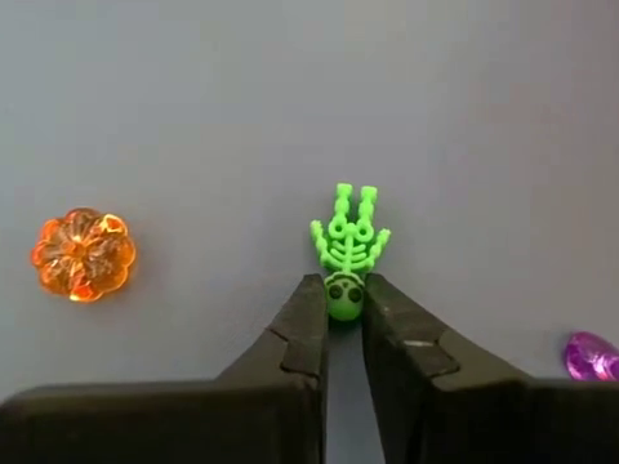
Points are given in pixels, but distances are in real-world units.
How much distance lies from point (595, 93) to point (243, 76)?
0.11m

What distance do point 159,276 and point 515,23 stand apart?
0.13 m

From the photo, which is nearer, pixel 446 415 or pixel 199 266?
pixel 446 415

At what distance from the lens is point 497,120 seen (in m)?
0.12

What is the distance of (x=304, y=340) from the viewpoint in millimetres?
71

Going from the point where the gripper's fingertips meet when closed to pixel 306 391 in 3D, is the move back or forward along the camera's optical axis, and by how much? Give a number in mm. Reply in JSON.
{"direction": "back", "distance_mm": 53}

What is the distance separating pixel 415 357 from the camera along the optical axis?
6.5 centimetres

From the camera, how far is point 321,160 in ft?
0.38

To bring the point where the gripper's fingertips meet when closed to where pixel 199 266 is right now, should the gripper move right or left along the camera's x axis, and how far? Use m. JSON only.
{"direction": "left", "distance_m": 0.036}

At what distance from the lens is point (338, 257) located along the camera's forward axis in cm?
10.3

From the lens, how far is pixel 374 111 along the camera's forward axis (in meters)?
0.12

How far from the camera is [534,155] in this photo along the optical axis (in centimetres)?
12.2

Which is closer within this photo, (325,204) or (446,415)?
(446,415)

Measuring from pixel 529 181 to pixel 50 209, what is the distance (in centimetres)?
13.0

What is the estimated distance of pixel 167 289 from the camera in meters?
0.10

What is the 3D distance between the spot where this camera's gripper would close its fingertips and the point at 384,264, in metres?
0.01

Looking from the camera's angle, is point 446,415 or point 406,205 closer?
point 446,415

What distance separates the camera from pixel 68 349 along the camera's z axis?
0.10m

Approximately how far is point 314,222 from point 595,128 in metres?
0.09

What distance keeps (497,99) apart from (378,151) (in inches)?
1.62

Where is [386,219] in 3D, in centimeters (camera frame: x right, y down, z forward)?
(2.1, -0.3, 11.3)

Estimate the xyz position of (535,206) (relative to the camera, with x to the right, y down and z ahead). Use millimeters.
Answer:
(64, -7, 118)

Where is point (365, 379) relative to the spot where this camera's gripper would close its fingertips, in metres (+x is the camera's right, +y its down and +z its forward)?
(0.005, 0.018, -0.006)

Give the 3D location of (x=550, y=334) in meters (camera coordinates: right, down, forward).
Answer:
(0.063, 0.027, 0.110)

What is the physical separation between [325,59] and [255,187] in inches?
1.76
